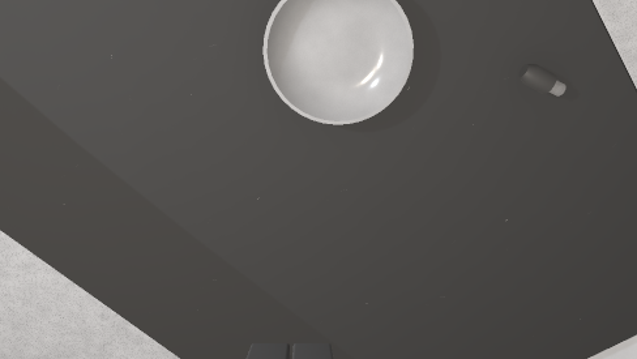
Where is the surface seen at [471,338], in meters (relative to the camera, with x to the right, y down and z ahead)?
(0.176, 0.182, 0.544)

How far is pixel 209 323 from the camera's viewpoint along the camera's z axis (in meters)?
0.537

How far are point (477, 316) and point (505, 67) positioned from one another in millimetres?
280

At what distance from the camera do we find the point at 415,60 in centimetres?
39.3

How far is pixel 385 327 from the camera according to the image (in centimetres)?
53.7

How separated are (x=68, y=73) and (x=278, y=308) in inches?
11.88

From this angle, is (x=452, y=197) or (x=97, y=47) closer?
(x=97, y=47)

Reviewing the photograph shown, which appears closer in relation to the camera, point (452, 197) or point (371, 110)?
point (371, 110)

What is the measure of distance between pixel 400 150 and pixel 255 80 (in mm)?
140

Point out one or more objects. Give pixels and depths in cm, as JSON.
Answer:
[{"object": "bowl", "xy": [338, 48], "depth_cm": 38.5}]

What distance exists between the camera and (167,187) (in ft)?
1.491

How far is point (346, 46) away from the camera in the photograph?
15.13 inches

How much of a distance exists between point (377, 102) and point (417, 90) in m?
0.039

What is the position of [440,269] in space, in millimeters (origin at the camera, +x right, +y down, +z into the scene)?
(127, 93, 497)

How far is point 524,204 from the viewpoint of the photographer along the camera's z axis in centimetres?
45.7

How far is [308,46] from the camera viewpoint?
385 millimetres

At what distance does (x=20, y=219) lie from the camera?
475mm
